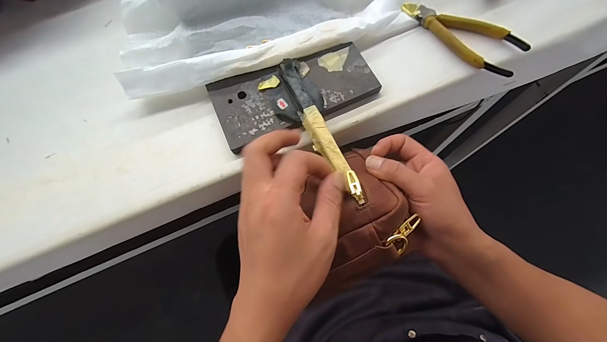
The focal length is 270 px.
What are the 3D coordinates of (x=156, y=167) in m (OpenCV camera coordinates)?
(-0.159, -0.004, 0.290)

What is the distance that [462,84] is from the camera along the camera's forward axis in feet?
1.043

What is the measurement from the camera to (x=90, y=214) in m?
0.278

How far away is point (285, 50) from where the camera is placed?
0.303m

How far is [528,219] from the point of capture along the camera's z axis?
148.7cm

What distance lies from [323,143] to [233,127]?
105mm

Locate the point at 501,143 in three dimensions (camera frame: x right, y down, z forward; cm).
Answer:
(116.6, -16.2, 158.0)

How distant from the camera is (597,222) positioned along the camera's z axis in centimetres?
118.9

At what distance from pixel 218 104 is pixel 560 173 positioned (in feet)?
5.591

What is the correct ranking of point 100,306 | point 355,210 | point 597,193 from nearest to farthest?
point 355,210 → point 597,193 → point 100,306

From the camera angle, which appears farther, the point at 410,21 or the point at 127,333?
the point at 127,333

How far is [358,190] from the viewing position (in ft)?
0.746

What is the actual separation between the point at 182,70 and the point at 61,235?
20.9 centimetres

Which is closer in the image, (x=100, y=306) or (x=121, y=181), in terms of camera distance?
(x=121, y=181)

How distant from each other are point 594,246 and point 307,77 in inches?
64.94

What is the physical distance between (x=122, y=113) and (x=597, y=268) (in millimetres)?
1837

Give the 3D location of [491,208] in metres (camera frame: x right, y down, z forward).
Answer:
(1.160, 0.232, 1.657)

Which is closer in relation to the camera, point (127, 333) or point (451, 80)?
point (451, 80)

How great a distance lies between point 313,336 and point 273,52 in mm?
406

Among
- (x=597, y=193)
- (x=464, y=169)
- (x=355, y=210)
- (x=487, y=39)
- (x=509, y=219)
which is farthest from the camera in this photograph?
(x=464, y=169)

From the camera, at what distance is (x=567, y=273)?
130.0 cm

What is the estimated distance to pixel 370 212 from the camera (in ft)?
0.735

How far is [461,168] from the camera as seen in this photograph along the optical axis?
1.748 meters
